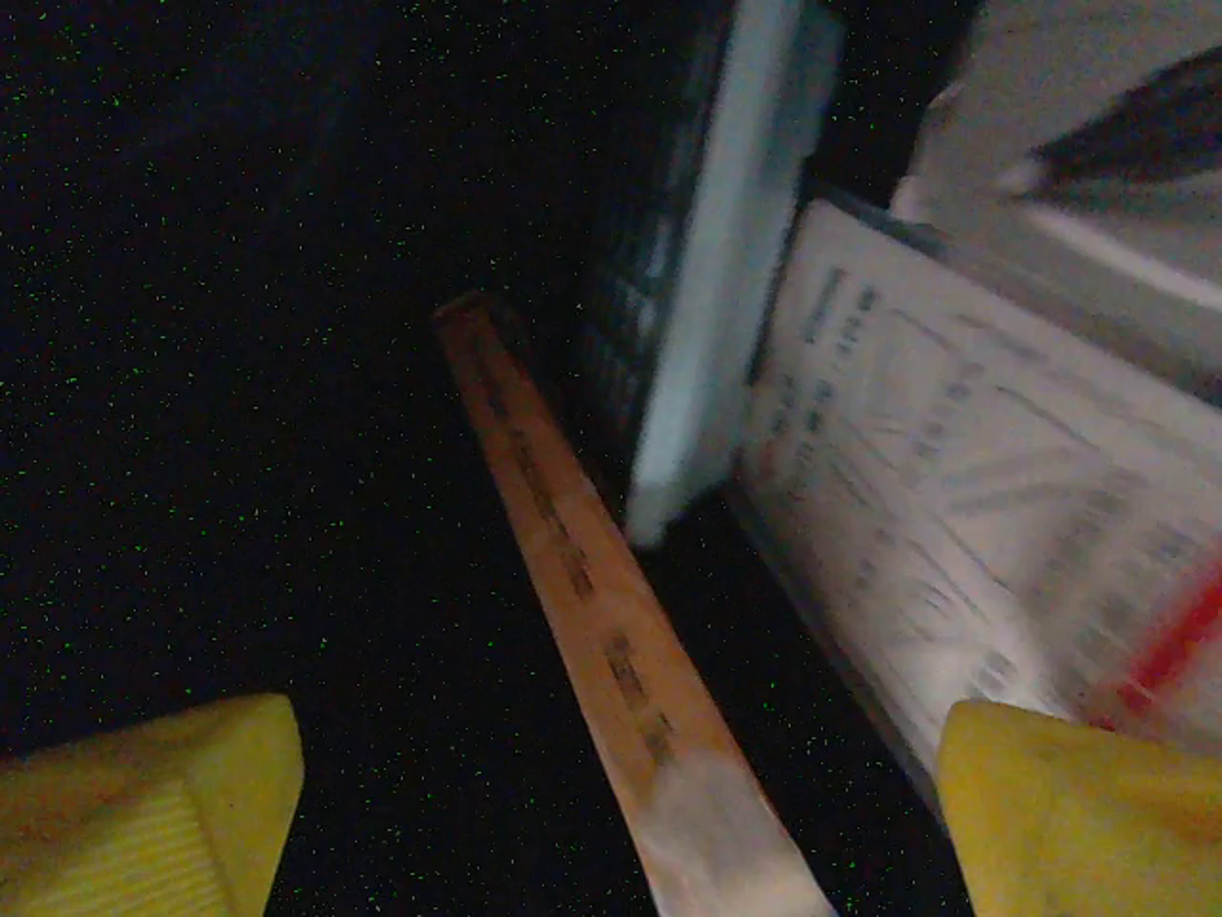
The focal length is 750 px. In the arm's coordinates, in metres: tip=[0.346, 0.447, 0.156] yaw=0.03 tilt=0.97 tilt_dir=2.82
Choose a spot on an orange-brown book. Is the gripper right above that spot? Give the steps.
Orange-brown book: at (583, 640)
Where the gripper would land: (698, 703)
Error right in the image ≈ -0.023 m
Error up in the image ≈ 0.002 m
Image right, in the arm's axes = (cos(yaw), sin(yaw)) = (cos(0.03), sin(0.03)) = (1.000, 0.030)
Image up, in the arm's axes = (-sin(yaw), cos(yaw)) = (-0.030, 1.000)
Move = error right * image right + error up * image up = -0.023 * (1.000, 0.030) + 0.002 * (-0.030, 1.000) = (-0.023, 0.001) m
Goal = tip + move = (0.346, 0.447) + (-0.023, 0.001) = (0.323, 0.448) m
Length of the move = sqrt((-0.023)^2 + 0.001^2) = 0.023 m
Lined up (within 0.02 m)? 0.023 >= 0.02, so no
